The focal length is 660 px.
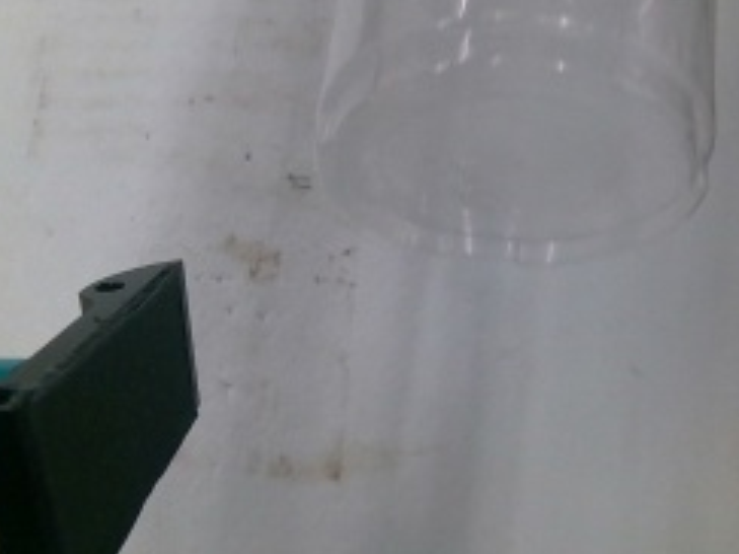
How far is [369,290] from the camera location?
0.225m

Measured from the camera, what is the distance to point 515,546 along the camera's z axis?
205 millimetres

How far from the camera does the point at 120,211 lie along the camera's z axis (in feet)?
0.780

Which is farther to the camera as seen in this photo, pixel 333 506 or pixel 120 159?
pixel 120 159

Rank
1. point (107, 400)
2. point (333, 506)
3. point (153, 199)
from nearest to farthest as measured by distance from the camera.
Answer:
point (107, 400), point (333, 506), point (153, 199)

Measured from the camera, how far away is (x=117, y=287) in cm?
9.7

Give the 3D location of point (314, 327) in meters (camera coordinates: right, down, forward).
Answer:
(-0.018, 0.017, 0.224)

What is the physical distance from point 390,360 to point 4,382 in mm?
155

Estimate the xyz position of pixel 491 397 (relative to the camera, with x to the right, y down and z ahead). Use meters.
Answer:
(0.040, 0.040, 0.215)

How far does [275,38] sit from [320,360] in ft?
0.396

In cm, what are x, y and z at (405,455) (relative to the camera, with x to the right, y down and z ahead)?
(1.2, 5.8, 21.3)

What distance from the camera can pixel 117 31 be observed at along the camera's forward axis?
253mm

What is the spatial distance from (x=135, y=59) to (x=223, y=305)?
0.328 feet

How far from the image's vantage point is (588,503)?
206mm

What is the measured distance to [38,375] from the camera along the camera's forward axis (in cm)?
7.2

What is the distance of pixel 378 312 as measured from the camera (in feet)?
0.733

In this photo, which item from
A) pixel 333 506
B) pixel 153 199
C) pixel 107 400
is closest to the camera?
pixel 107 400

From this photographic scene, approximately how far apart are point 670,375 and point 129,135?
20.6cm

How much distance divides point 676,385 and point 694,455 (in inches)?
0.91

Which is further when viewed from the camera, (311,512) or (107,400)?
(311,512)

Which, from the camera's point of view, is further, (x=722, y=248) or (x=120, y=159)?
(x=120, y=159)

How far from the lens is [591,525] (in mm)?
205

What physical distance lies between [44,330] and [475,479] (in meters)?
0.154
